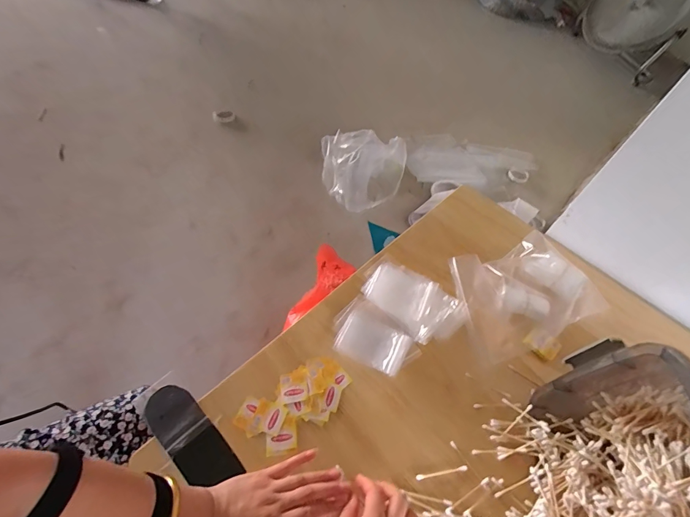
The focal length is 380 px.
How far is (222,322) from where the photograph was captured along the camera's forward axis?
1245 millimetres

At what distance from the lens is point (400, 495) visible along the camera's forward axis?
0.445 metres

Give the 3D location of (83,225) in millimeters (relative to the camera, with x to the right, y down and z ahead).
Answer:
(-1086, -136, 1574)

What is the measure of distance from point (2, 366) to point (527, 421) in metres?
1.247

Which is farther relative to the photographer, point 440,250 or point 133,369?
point 133,369

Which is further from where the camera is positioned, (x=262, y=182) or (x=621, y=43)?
(x=621, y=43)

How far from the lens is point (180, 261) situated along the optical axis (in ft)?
5.089

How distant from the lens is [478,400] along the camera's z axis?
0.566m

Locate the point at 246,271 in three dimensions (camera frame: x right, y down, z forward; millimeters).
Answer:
(-356, 48, 1370)

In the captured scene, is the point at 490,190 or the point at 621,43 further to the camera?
the point at 621,43

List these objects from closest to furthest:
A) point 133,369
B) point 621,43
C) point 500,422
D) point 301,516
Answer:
1. point 301,516
2. point 500,422
3. point 133,369
4. point 621,43

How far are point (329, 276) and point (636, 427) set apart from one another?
706mm

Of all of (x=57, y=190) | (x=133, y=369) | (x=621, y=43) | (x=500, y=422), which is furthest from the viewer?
(x=621, y=43)

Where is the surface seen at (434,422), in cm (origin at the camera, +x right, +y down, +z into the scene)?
(12.9, 23.7, 54.6)

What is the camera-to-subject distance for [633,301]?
721 mm

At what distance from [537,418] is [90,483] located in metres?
0.535

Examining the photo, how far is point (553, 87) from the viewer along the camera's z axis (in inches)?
93.31

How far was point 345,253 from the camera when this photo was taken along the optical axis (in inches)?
58.50

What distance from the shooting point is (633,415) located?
47.7 centimetres

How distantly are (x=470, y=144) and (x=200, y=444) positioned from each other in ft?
5.097

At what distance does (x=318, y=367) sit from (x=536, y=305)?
369 mm

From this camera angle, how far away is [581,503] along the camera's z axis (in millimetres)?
455

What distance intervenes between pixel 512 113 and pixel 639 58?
680 mm
